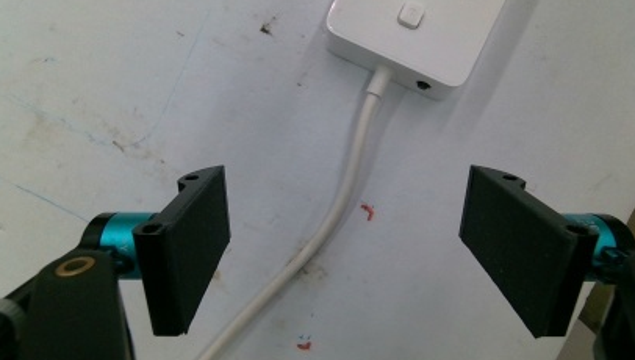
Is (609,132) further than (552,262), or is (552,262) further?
(609,132)

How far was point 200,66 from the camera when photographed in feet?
0.742

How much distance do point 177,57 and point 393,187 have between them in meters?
0.167

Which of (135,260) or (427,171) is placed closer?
(135,260)

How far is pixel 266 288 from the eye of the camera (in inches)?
8.64

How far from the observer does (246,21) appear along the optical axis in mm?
224

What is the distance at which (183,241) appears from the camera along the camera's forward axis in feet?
0.255

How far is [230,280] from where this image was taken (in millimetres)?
223

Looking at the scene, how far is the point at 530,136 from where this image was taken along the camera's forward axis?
8.33 inches

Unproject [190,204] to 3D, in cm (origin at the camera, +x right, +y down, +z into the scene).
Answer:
(-3.1, 0.6, 8.2)

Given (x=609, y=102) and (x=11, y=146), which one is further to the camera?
(x=11, y=146)

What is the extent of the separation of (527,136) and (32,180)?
332 mm

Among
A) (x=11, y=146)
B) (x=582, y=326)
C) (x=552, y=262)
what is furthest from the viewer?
(x=11, y=146)

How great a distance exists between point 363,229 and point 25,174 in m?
0.236

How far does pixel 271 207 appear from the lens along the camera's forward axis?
222mm

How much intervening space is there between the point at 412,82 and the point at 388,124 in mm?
29

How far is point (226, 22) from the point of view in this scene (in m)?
0.225

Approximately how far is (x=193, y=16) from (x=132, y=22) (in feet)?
0.141

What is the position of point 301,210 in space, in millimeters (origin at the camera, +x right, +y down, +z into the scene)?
(-11, 20, 221)

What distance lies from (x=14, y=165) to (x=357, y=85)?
0.243 m

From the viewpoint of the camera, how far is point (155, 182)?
0.228 m

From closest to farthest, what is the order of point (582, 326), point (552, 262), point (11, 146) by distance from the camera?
point (552, 262) → point (582, 326) → point (11, 146)

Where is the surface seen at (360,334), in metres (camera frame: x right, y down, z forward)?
(0.028, 0.099, 0.217)
